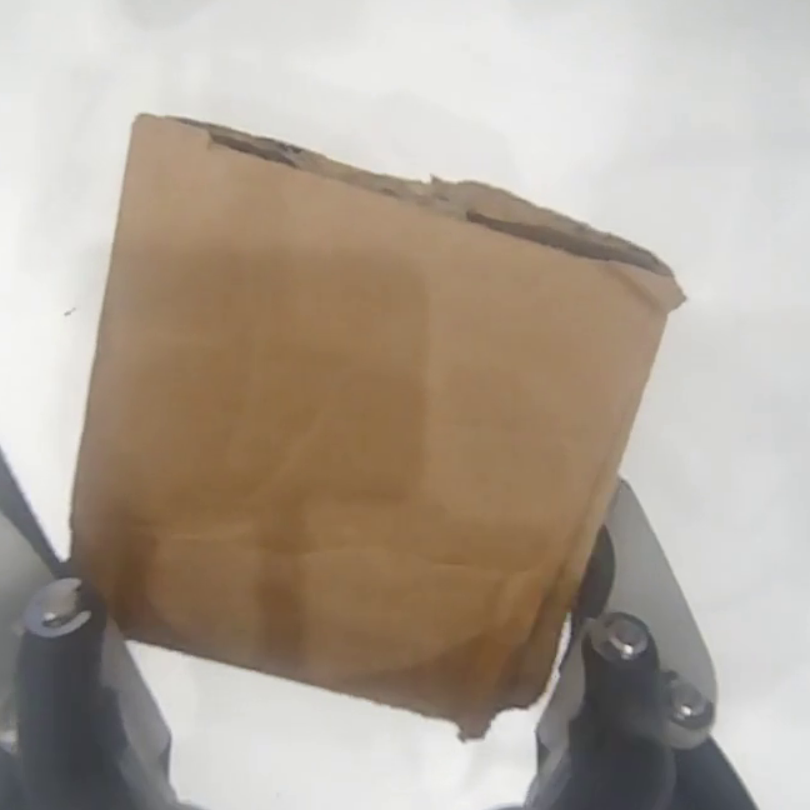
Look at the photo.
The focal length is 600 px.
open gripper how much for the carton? 8.1 centimetres.
